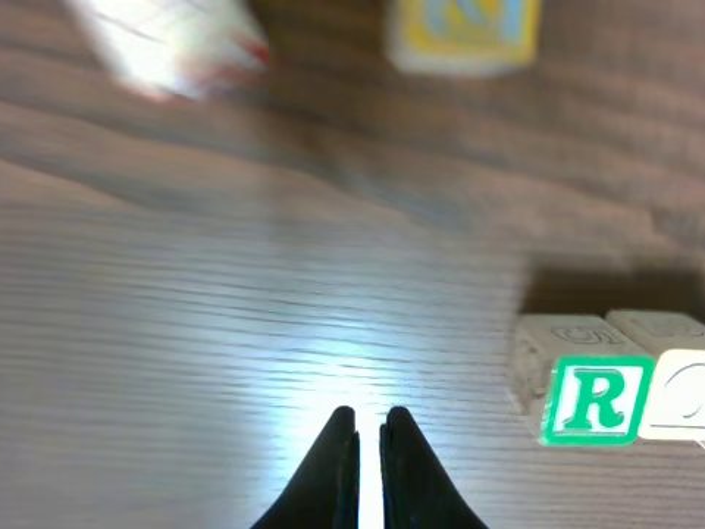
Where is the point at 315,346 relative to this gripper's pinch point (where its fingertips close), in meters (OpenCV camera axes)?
(-0.014, -0.006, 0.066)

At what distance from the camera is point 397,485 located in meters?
0.067

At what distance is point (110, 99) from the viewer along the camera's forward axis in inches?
5.39

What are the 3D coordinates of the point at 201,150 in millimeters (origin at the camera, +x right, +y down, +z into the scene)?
(-44, -34, 142)

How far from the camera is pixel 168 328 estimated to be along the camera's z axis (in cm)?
15.7

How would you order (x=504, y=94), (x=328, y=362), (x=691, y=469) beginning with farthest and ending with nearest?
1. (x=691, y=469)
2. (x=328, y=362)
3. (x=504, y=94)

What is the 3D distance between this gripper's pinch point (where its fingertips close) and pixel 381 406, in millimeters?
76

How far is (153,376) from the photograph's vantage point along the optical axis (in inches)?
6.37

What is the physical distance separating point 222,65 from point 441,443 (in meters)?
0.143

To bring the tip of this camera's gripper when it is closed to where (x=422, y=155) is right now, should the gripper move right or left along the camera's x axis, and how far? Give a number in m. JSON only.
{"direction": "right", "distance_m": 0.019}

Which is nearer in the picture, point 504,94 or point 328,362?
point 504,94

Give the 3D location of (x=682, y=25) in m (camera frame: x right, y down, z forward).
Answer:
(0.098, -0.071, 0.137)

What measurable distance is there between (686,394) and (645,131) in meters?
0.081

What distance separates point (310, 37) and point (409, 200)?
5.5cm

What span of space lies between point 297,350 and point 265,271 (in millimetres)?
30

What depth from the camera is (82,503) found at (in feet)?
0.573

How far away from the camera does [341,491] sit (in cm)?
6.9

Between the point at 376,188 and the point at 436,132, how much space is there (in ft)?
0.081

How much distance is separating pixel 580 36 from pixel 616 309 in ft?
0.294

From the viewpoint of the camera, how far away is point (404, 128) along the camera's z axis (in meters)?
0.142

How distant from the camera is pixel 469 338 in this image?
16.3 cm

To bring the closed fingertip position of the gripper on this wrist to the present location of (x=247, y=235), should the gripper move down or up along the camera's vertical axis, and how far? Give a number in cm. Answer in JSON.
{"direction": "up", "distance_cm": 4.3}

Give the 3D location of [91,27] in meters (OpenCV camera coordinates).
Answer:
(-0.071, -0.065, 0.131)

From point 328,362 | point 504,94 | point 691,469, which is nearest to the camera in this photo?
point 504,94

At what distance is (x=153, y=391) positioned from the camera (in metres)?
0.163

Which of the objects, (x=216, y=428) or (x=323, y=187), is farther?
(x=216, y=428)
